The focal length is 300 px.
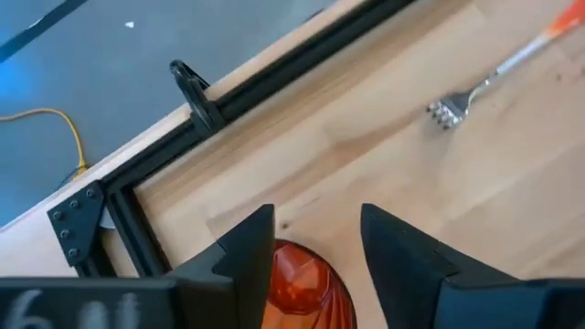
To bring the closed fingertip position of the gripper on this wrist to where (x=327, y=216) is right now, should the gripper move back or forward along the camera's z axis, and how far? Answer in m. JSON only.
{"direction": "forward", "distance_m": 0.162}

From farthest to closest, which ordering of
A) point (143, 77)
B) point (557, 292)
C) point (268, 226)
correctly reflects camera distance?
point (143, 77), point (268, 226), point (557, 292)

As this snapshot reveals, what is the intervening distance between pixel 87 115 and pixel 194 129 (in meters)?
1.390

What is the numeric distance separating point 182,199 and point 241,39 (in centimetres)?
111.6

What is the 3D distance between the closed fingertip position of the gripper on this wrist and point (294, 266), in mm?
165

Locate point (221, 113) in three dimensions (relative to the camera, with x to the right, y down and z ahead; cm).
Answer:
(-7.0, -5.1, 28.6)

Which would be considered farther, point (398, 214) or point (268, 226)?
point (398, 214)

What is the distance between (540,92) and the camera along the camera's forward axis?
0.254m

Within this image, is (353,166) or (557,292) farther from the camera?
(353,166)

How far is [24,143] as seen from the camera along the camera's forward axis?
139.8 cm

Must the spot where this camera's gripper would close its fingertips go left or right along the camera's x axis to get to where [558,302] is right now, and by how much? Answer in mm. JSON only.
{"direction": "right", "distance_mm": 23}

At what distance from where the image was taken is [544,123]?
0.251m

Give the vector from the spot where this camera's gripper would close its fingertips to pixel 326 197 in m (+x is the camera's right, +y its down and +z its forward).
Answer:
(0.020, 0.009, 0.164)

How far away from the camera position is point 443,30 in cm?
27.3

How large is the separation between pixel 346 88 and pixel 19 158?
5.757 feet

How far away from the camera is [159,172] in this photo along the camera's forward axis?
30.2 cm

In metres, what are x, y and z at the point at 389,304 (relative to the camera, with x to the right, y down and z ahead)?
(0.027, 0.038, 0.082)

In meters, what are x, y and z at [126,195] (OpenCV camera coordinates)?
(-0.168, 0.028, 0.294)

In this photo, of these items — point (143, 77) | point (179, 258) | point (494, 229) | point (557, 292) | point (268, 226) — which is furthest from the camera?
point (143, 77)

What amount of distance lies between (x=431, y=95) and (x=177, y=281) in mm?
283

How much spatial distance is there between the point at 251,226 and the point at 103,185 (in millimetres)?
272

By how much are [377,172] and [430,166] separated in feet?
0.152

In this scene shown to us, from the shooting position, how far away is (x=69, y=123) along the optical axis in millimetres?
1370

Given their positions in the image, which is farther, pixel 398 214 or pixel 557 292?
pixel 398 214

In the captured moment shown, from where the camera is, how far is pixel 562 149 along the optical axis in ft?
0.810

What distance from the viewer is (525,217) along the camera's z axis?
24.6cm

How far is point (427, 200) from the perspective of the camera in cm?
25.9
